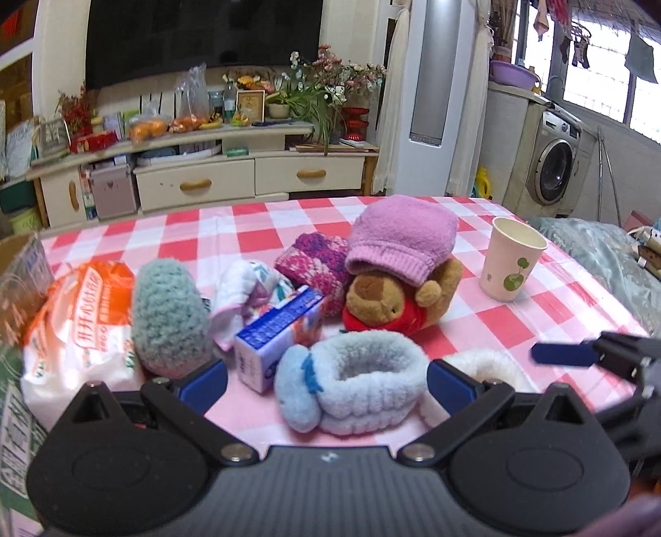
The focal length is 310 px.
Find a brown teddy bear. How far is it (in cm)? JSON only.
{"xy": [379, 300], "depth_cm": 20.8}
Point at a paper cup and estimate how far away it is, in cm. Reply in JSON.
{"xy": [517, 247], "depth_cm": 25.6}
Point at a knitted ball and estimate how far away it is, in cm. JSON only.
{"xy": [170, 316], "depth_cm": 15.0}
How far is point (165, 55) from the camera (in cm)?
85.5
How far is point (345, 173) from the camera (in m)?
1.257
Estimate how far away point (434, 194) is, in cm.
128.5
